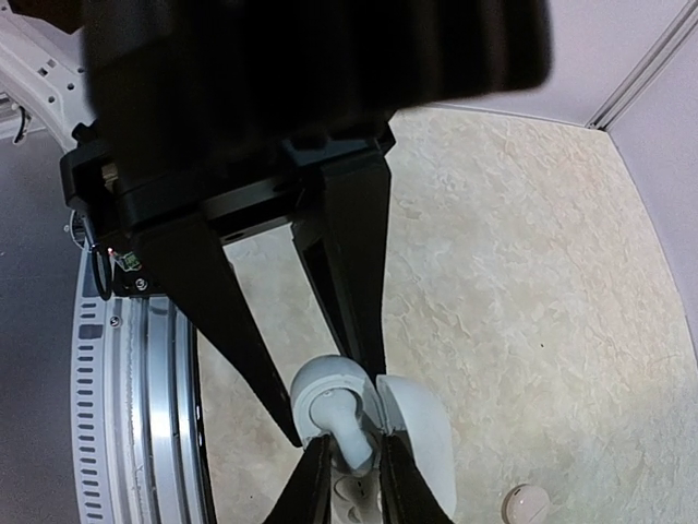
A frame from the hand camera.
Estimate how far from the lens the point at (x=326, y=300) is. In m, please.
0.131 m
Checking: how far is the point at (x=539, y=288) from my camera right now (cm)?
40.6 cm
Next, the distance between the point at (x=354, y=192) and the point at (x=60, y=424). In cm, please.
37.3 cm
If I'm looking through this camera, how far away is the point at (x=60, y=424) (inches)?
10.3 in
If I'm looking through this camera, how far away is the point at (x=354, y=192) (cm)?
9.5 cm
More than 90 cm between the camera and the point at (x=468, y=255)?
No
